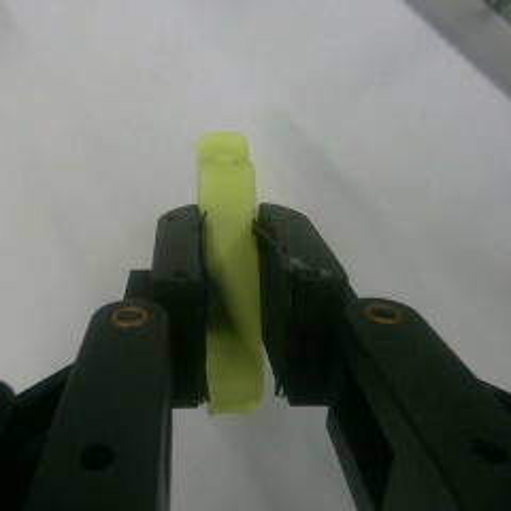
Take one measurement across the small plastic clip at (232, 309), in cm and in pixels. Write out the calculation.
Physical size ≈ 5.9 cm
Edges: (225, 132), (237, 411)
Apparent size = √((237 - 225)² + (411 - 132)²) = 279 px
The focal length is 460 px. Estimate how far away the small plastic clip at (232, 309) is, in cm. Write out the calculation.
Distance from the camera = focal length × physical size / apparent size = 460 × 5.9 / 279 = 9.7 cm
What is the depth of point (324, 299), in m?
0.076
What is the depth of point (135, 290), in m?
0.089
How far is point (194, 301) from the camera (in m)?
0.077
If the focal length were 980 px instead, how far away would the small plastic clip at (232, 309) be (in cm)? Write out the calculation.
Distance from the camera = focal length × physical size / apparent size = 980 × 5.9 / 279 = 20.7 cm
